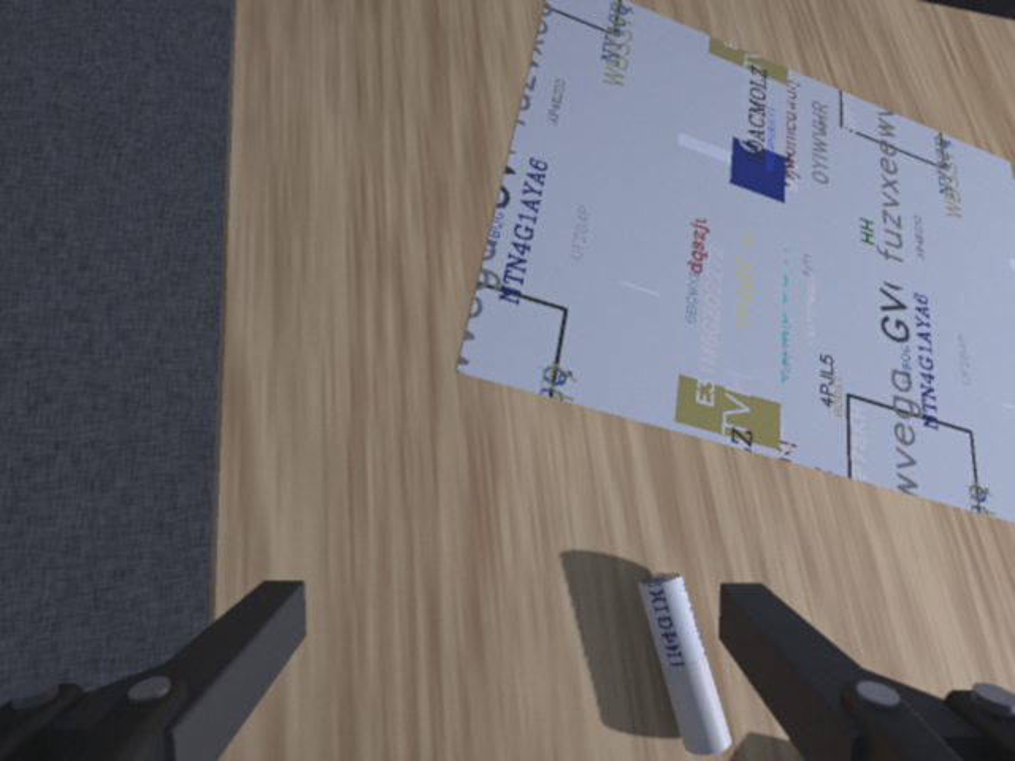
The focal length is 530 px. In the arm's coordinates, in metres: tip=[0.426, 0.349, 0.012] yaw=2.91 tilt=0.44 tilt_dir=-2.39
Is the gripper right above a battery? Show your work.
Battery: pixel (684, 665)
Spot straight below the gripper: (460, 586)
Gap right in the picture: about 0.068 m
Gap up in the picture: about -0.022 m
Picture right, in the arm's axes = (cos(yaw), sin(yaw)) = (cos(2.91), sin(2.91)) = (-0.973, 0.230)
Picture up, in the arm's axes = (-sin(yaw), cos(yaw)) = (-0.230, -0.973)
Move = gap right * picture right + gap up * picture up = 0.068 * (-0.973, 0.230) + (-0.022) * (-0.230, -0.973) = (-0.061, 0.037) m
Target = tip + move = (0.426, 0.349) + (-0.061, 0.037) = (0.365, 0.386) m
Distance to move = sqrt((-0.061)^2 + 0.037^2) = 0.071 m
Lined up (within 0.02 m)? 0.071 >= 0.02, so no
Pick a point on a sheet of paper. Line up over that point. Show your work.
Sheet of paper: pixel (752, 260)
Spot straight below the gripper: (460, 586)
Gap right in the picture: about 0.126 m
Gap up in the picture: about 0.132 m
Picture right, in the arm's axes = (cos(yaw), sin(yaw)) = (cos(2.91), sin(2.91)) = (-0.973, 0.230)
Picture up, in the arm's axes = (-sin(yaw), cos(yaw)) = (-0.230, -0.973)
Move = gap right * picture right + gap up * picture up = 0.126 * (-0.973, 0.230) + 0.132 * (-0.230, -0.973) = (-0.153, -0.099) m
Target = tip + move = (0.426, 0.349) + (-0.153, -0.099) = (0.273, 0.250) m
Distance to move = sqrt((-0.153)^2 + (-0.099)^2) = 0.182 m
Lined up to begin with (within 0.02 m)? 0.182 >= 0.02, so no
